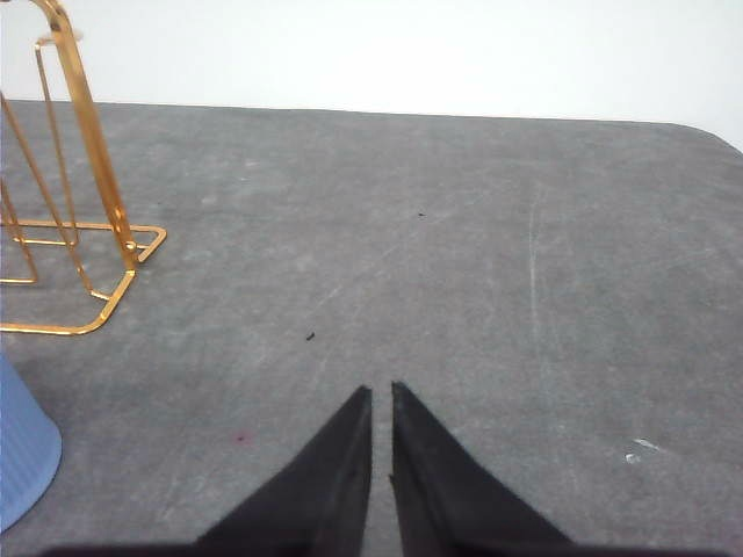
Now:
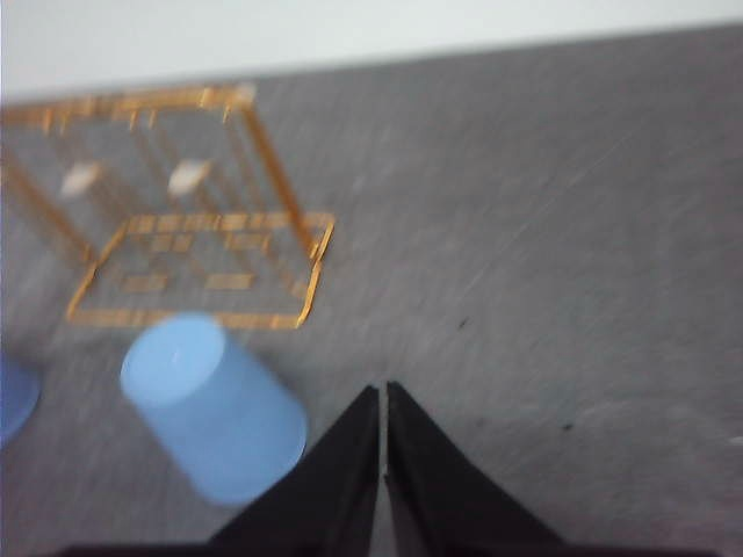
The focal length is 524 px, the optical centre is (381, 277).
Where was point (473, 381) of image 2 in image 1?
[314, 398]
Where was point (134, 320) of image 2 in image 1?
out of view
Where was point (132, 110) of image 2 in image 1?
out of view
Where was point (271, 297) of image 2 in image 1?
[58, 302]
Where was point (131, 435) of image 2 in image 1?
out of view
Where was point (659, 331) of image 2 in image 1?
[533, 348]
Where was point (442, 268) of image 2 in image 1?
[293, 282]
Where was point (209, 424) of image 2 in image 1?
out of view
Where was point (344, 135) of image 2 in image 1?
[200, 161]
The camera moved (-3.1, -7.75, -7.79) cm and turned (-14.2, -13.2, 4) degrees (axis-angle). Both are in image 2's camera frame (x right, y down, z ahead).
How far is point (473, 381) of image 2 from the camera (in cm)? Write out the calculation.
Same point in image 1: (314, 398)
Lens distortion: small
Corrected for the turn = (314, 398) rotated by (14.2, 13.2, -4) degrees = (440, 266)
Shift in y = 266 - 381 = -115 px
Pixels from centre = 266 - 277 = -11 px
Depth = (focal length * move down - pixels from centre * move ahead) / shift = (524 * (-7.75) - (-11) * (-7.79)) / (-115) = (-4061 - 85.69) / (-115) = -4146.69 / (-115) = 36.1 cm
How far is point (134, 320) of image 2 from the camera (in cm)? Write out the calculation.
Same point in image 1: out of view, so can't triangulate
Estimated depth: about 45.4 cm
